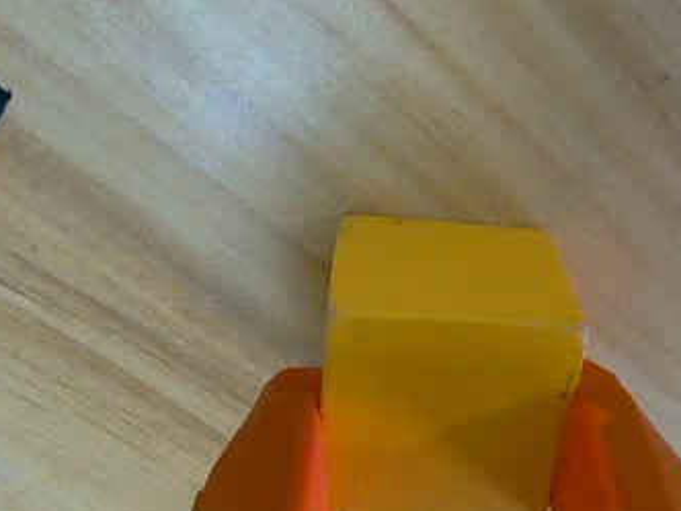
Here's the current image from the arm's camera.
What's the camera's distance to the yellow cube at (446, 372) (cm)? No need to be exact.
It's 12 cm away.
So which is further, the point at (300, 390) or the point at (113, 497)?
The point at (113, 497) is the more distant one.
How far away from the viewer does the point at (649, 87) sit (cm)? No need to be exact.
The point at (649, 87) sits about 14 cm away.
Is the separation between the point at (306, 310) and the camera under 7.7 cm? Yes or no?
no
